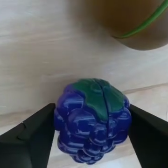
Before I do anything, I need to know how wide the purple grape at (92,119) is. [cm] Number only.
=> 4.5
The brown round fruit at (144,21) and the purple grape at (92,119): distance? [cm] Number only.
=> 5.5
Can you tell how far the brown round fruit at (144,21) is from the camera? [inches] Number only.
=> 2.8
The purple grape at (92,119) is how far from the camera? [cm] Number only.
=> 8.0
